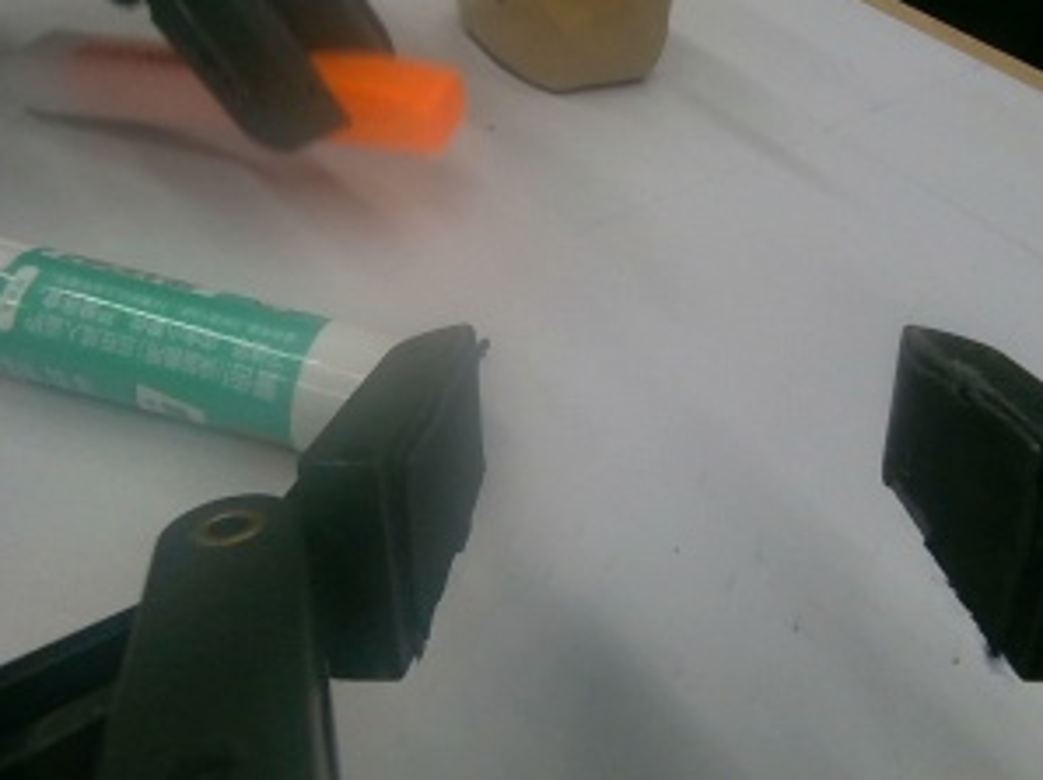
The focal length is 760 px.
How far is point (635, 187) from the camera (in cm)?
23.9
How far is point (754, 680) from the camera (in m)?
0.134
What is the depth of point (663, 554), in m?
0.149
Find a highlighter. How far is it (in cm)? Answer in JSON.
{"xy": [82, 75], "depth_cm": 22.2}
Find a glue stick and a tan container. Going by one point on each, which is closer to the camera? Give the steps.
Glue stick: at (236, 365), depth ≈ 13.2 cm
Tan container: at (568, 1), depth ≈ 24.9 cm
Depths: 13.2 < 24.9
Answer: glue stick
